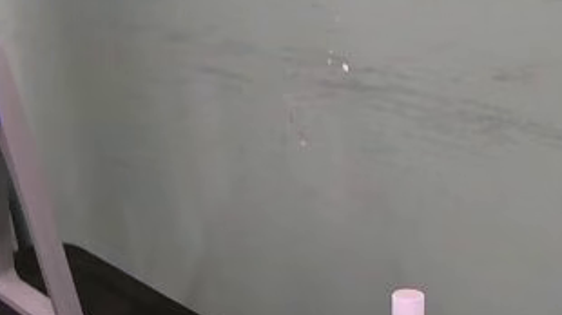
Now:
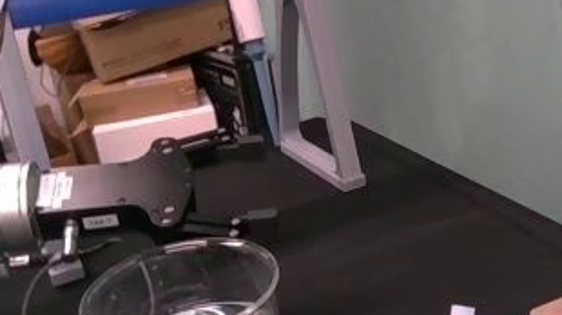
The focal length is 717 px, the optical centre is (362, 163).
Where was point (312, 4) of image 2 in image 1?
[21, 146]
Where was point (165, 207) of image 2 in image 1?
out of view
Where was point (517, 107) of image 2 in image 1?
[255, 212]
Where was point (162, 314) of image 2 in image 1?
out of view
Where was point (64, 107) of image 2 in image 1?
out of view
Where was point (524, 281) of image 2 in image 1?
out of view
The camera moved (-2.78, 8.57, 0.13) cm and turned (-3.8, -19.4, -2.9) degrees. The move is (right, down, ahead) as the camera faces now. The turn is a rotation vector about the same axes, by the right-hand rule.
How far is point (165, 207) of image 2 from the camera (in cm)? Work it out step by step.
In image 1: out of view, so can't triangulate
Depth ≈ 44.2 cm
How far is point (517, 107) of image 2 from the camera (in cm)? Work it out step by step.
In image 1: (255, 212)
Lens distortion: small
With the camera's turn undone = (255, 212) rotated by (3.8, 19.4, 2.9) degrees = (499, 165)
Disparity in y = 165 − 107 = 58 px
Pixels from centre = 165 − 163 = 2 px
Depth = (focal length × move down − pixels from centre × move ahead) ÷ disparity = (717 × 8.57 − 2 × 0.13) ÷ 58 = (6144.69 − 0.26) ÷ 58 = 6144.43 ÷ 58 = 105.9 cm
